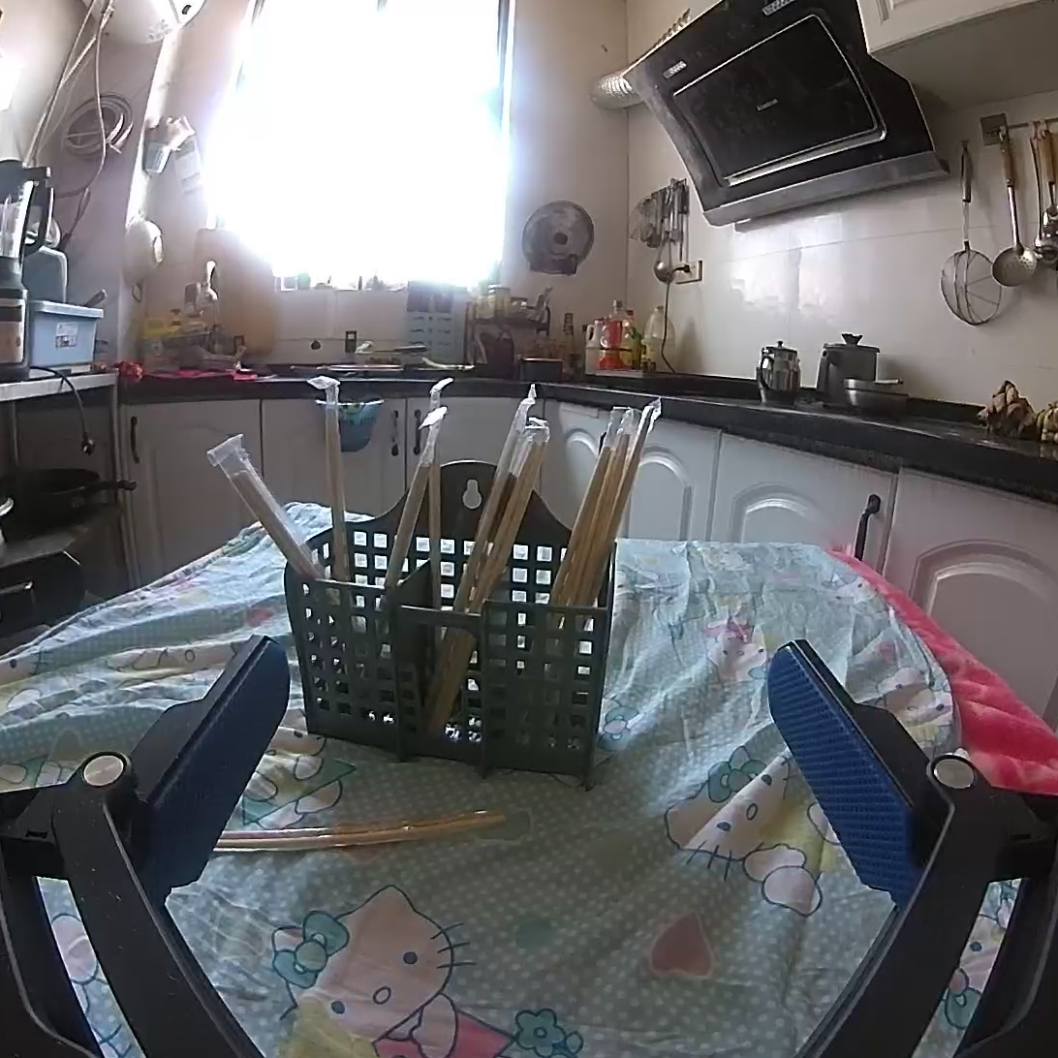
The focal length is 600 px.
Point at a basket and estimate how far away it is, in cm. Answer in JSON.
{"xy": [531, 700], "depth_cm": 29.6}
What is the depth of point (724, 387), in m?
1.38
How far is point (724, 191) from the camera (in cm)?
158.7
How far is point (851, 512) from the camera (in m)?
0.73
